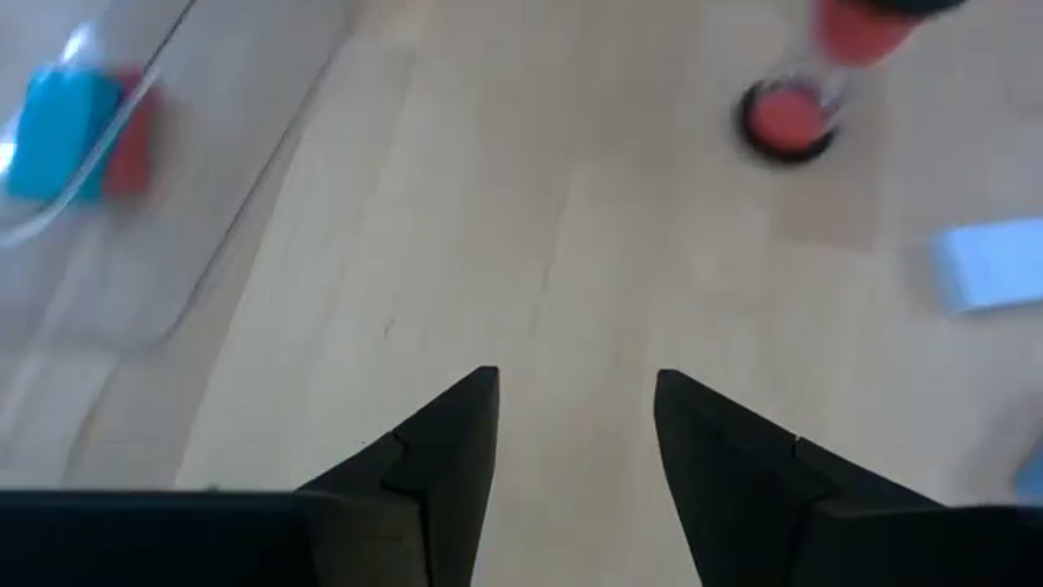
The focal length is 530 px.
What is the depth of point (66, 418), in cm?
23.8
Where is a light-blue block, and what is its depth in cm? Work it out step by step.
Location: (986, 253)
Edge pixels: (987, 225), (998, 308)
Apparent size = √((998 − 987)² + (308 − 225)²) = 84 px
Real size ≈ 3.6 cm
Depth = focal length × real size ÷ apparent size = 530 × 3.6 ÷ 84 = 22.7 cm
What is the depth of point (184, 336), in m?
0.245
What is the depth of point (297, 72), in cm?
28.3
